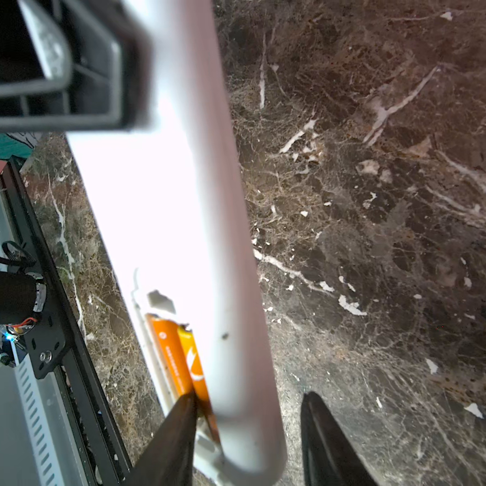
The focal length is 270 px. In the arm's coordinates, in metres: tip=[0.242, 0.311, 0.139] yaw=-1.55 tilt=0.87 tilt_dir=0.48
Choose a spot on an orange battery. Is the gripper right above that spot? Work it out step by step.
Orange battery: at (181, 377)
Going straight down, the gripper lands at: (243, 408)
Offset right in the image ≈ -0.010 m
Offset up in the image ≈ 0.010 m
Image right, in the arm's axes = (cos(yaw), sin(yaw)) = (cos(-1.55), sin(-1.55)) = (0.021, -1.000)
Image up, in the arm's axes = (-sin(yaw), cos(yaw)) = (1.000, 0.021)
Move = offset right * image right + offset up * image up = -0.010 * (0.021, -1.000) + 0.010 * (1.000, 0.021) = (0.010, 0.010) m
Target = tip + move = (0.242, 0.311) + (0.010, 0.010) = (0.252, 0.321) m
Distance to move = sqrt(0.010^2 + 0.010^2) = 0.014 m
Lined up (within 0.02 m)? 0.014 < 0.02, so yes
